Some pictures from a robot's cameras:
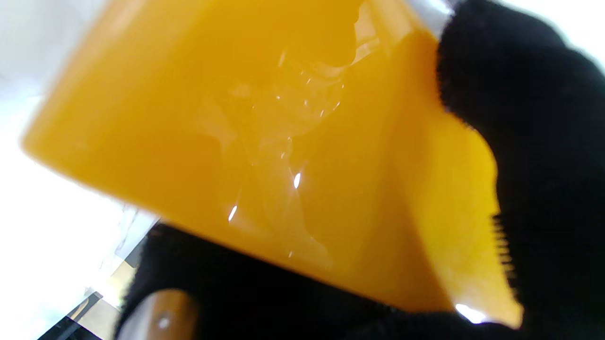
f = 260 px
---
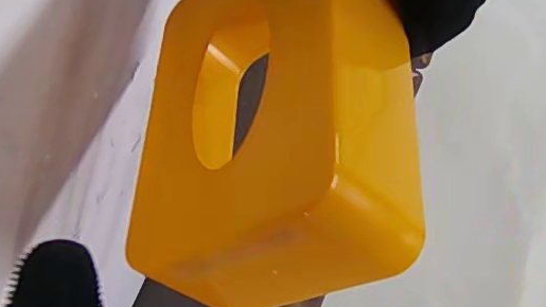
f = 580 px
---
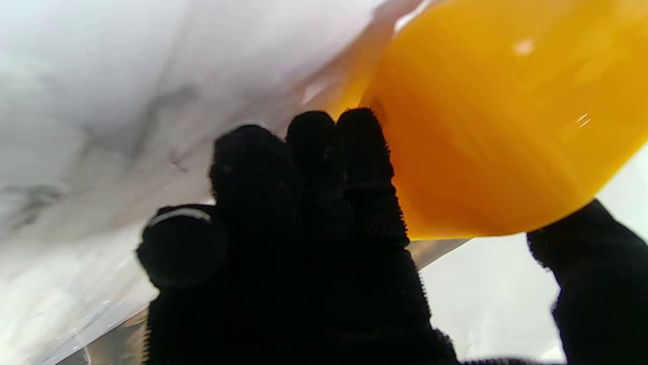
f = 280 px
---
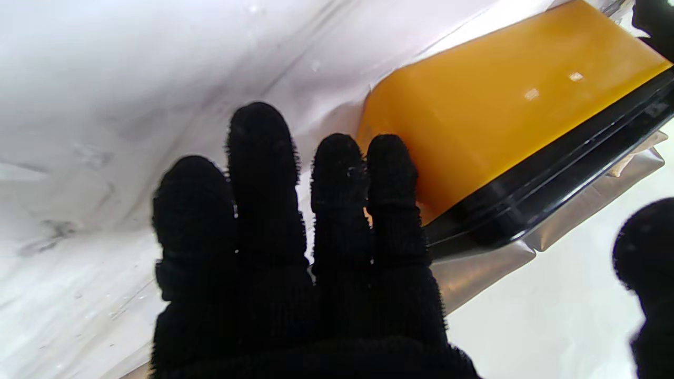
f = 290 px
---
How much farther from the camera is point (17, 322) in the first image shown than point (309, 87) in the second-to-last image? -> 0.265 m.
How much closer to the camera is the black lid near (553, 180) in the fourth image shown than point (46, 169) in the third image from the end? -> 0.204 m.
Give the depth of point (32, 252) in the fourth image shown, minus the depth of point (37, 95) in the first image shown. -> -0.029 m.
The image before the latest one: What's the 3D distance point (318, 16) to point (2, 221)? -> 0.089 m.
